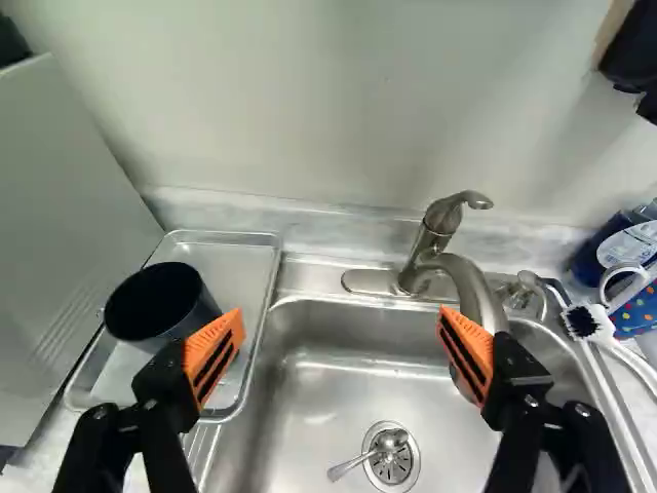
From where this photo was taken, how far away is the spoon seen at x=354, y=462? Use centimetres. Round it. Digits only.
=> 46
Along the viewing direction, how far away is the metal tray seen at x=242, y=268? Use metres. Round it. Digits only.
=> 0.47
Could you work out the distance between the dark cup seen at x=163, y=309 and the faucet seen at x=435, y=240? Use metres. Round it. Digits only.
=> 0.36
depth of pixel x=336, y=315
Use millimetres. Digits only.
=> 466
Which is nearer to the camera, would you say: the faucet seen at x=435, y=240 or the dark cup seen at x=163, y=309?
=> dark cup
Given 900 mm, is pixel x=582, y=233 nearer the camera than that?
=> yes
